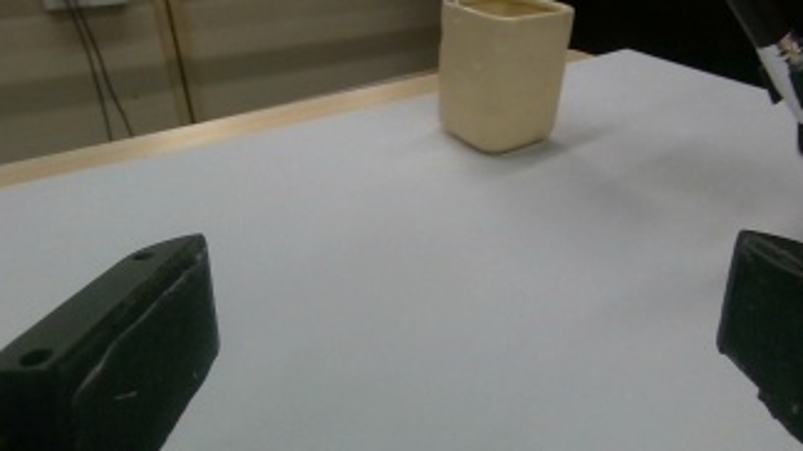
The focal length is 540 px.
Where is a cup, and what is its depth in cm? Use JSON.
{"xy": [506, 28], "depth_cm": 37.7}
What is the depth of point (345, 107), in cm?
58.6
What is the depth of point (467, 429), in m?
0.22
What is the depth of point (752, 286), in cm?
8.4
